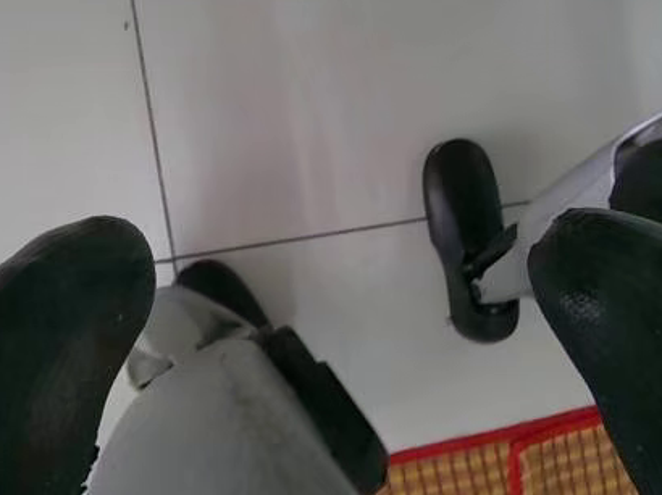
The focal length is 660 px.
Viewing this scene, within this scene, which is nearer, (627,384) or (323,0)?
(627,384)

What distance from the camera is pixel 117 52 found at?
556 millimetres

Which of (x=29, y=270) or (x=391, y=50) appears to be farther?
(x=391, y=50)

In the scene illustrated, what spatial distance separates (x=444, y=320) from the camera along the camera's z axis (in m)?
0.629

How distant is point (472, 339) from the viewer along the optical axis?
0.639 metres

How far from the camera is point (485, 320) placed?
627mm

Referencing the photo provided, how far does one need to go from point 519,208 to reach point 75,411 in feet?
1.962

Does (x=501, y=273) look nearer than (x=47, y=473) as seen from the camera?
No

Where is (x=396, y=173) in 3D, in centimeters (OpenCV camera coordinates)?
(6.0, -7.0, 61.2)

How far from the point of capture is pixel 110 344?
0.283 feet

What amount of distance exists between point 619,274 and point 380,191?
530 millimetres

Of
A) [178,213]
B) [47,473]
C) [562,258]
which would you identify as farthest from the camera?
[178,213]

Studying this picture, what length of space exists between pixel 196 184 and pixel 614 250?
521 millimetres

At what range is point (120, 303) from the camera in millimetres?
90

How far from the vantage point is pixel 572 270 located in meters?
0.095

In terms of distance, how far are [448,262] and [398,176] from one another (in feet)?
0.304

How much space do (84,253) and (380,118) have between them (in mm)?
541

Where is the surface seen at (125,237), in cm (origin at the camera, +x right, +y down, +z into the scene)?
(-3.0, -0.1, 9.4)

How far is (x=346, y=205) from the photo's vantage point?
1.991ft

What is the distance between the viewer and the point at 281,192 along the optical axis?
0.596 meters

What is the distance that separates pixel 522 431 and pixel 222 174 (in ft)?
1.315

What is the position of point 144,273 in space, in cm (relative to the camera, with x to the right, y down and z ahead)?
(-2.8, 0.4, 9.9)

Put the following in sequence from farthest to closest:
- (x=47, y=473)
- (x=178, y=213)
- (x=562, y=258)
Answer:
(x=178, y=213)
(x=562, y=258)
(x=47, y=473)
